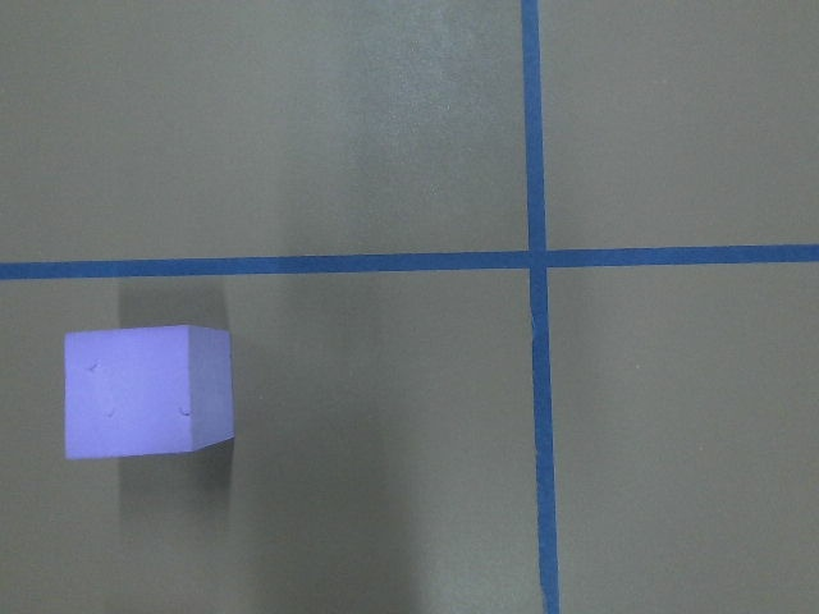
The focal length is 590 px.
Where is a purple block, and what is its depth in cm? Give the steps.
Pixel: (149, 390)
Endpoints: (65, 395), (230, 386)
Size in the image = √((230 − 65)² + (395 − 386)²) = 165 px
True size ≈ 8.3 cm
Depth = focal length × true size ÷ size in the image = 590 × 8.3 ÷ 165 = 29.7 cm
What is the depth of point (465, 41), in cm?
36.4
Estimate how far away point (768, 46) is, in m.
0.358
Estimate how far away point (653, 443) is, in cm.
33.8
